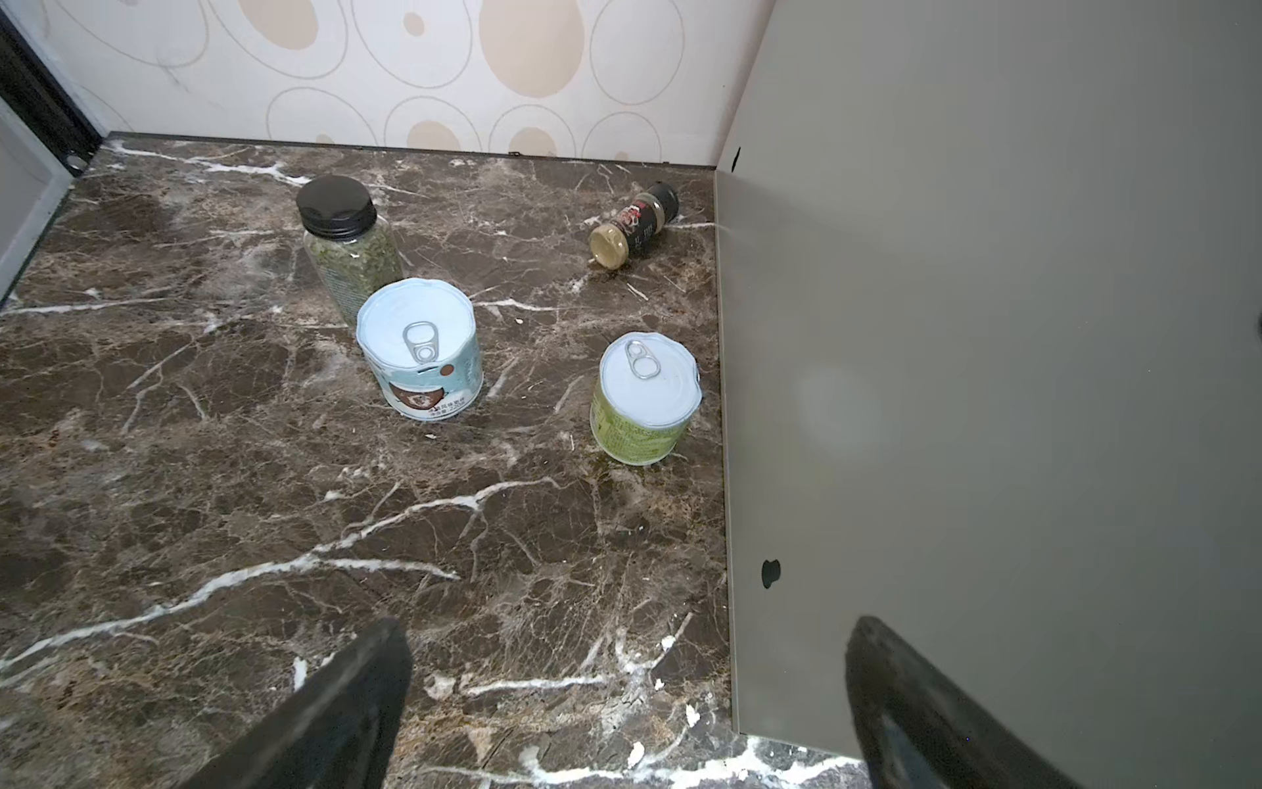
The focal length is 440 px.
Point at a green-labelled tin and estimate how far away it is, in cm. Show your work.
Position in the image: (645, 403)
Edge pixels: (629, 464), (662, 334)
Apparent size = √((662 − 629)² + (464 − 334)²) = 134 px
Physical size ≈ 9.4 cm
Depth = focal length × physical size / apparent size = 440 × 9.4 / 134 = 30.9 cm
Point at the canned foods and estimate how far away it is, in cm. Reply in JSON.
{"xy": [419, 382], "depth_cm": 29.2}
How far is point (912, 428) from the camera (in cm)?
16.3
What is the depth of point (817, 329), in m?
0.243
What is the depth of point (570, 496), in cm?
32.2
